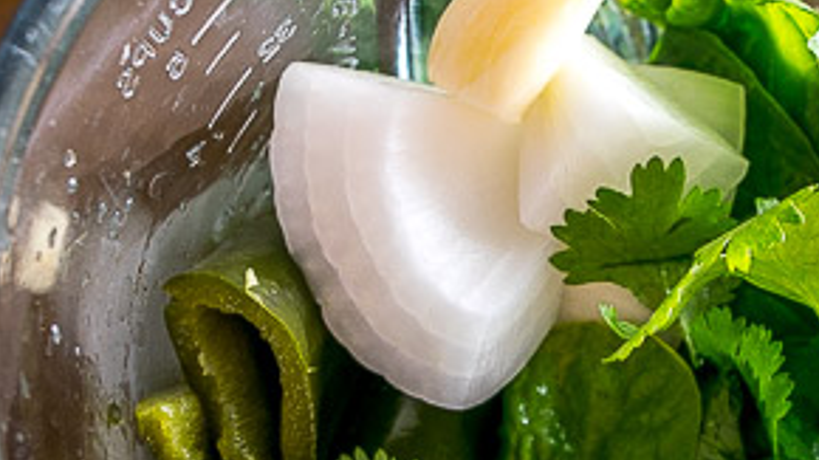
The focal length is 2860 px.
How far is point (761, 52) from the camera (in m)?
0.376
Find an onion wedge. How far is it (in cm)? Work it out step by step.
Location: (410, 230)
Edge pixels: (314, 66), (504, 385)
Size in pixels = sqrt((504 - 314)^2 + (385 - 66)^2) = 371 px
Actual size ≈ 4.8 cm
Distance = focal length * actual size / size in pixels = 2860 * 4.8 / 371 = 37.0 cm
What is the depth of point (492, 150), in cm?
37.0
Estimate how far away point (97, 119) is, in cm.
35.8
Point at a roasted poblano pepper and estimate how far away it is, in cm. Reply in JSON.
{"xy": [241, 388], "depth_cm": 36.6}
